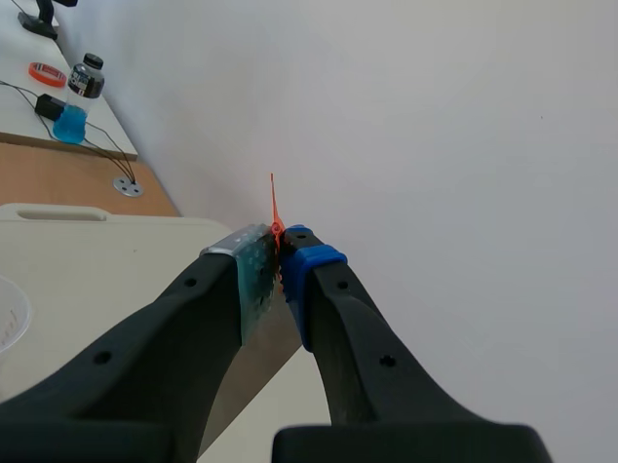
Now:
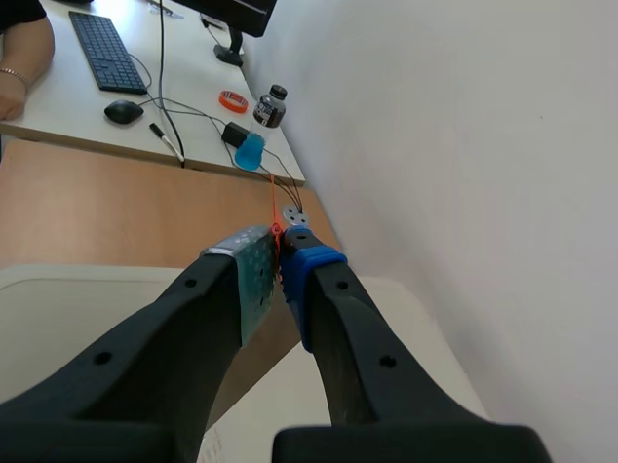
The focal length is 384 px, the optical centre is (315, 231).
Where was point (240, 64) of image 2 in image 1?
[54, 37]
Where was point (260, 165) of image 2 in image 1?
[84, 138]
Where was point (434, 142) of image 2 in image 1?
[246, 107]
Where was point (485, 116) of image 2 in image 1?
[282, 81]
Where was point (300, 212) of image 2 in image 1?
[133, 184]
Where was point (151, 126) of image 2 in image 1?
out of view
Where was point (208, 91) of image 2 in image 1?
[13, 60]
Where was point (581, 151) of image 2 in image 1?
[346, 105]
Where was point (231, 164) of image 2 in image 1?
[49, 137]
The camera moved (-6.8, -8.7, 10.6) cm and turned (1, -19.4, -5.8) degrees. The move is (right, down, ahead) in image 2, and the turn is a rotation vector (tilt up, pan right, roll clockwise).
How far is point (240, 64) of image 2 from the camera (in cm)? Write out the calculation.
Match in image 1: (54, 37)
Lens distortion: small
Corrected for the turn = (54, 37) rotated by (-1, 19.4, 5.8) degrees = (231, 56)
Parallax in x = 231 − 240 = -9 px, too small to triangulate
Depth by eye ≈ 145.2 cm
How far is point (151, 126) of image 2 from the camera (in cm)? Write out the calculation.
Match in image 1: out of view, so can't triangulate
Depth by eye ≈ 91.0 cm
